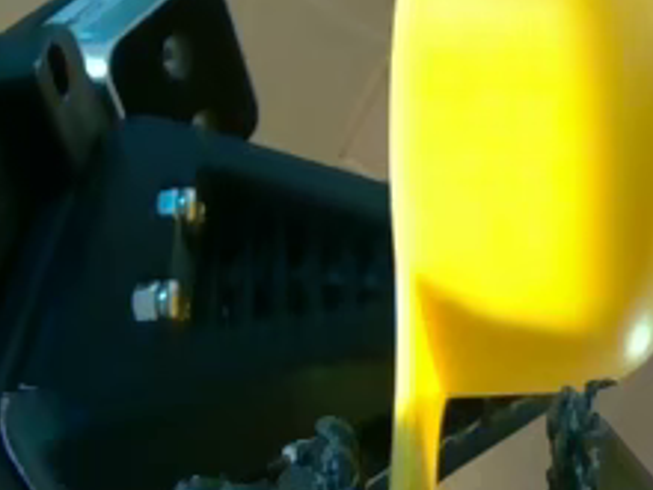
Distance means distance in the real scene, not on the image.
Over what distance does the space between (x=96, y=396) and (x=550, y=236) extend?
5.3 centimetres

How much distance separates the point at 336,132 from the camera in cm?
93.6

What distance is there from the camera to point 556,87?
96 mm

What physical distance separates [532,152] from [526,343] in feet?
0.069

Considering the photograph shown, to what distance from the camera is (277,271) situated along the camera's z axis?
0.140 metres

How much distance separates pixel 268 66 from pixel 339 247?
775mm

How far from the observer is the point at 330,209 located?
0.146 metres

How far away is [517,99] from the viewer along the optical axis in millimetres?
97

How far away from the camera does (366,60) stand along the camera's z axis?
3.060ft

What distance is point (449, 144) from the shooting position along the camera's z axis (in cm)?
9.9

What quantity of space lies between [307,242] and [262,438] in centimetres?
3.6

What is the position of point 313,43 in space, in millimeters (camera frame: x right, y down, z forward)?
(-11, -193, 909)

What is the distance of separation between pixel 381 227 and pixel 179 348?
4.0cm

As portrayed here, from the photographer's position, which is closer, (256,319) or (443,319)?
(443,319)

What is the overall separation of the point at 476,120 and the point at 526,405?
49 mm

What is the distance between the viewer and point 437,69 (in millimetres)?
99

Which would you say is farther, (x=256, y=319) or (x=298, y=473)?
(x=256, y=319)

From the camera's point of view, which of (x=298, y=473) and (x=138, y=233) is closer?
(x=298, y=473)

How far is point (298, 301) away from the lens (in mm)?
131

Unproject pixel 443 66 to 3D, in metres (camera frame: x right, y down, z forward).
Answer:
(0.012, -0.019, 0.099)

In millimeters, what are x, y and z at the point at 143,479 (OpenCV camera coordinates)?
(-21, 27, 117)
